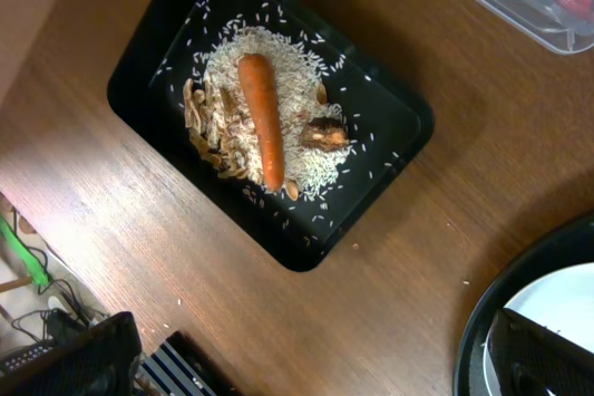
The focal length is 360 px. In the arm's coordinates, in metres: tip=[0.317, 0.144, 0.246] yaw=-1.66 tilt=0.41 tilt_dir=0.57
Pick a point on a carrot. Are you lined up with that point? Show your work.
Carrot: at (255, 73)
Where the gripper would land: (386, 202)
Error right in the picture ≈ -0.116 m
Error up in the picture ≈ 0.115 m
Picture right, in the arm's axes = (cos(yaw), sin(yaw)) = (cos(-1.66), sin(-1.66)) = (-0.089, -0.996)
Picture up, in the arm's axes = (-sin(yaw), cos(yaw)) = (0.996, -0.089)
Move = error right · picture right + error up · picture up = -0.116 · (-0.089, -0.996) + 0.115 · (0.996, -0.089) = (0.125, 0.105) m
Goal = tip + move = (0.317, 0.144) + (0.125, 0.105) = (0.442, 0.249) m
Length of the move = √(0.125² + 0.105²) = 0.163 m
Lined up (within 0.02 m)? 0.163 ≥ 0.02, so no
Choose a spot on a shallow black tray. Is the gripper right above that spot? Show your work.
Shallow black tray: at (144, 89)
Where the gripper would land: (386, 202)
Error right in the picture ≈ -0.255 m
Error up in the picture ≈ 0.111 m
Picture right, in the arm's axes = (cos(yaw), sin(yaw)) = (cos(-1.66), sin(-1.66)) = (-0.089, -0.996)
Picture up, in the arm's axes = (-sin(yaw), cos(yaw)) = (0.996, -0.089)
Move = error right · picture right + error up · picture up = -0.255 · (-0.089, -0.996) + 0.111 · (0.996, -0.089) = (0.133, 0.244) m
Goal = tip + move = (0.317, 0.144) + (0.133, 0.244) = (0.450, 0.388) m
Length of the move = √(0.133² + 0.244²) = 0.278 m
Lined up (within 0.02 m)? 0.278 ≥ 0.02, so no
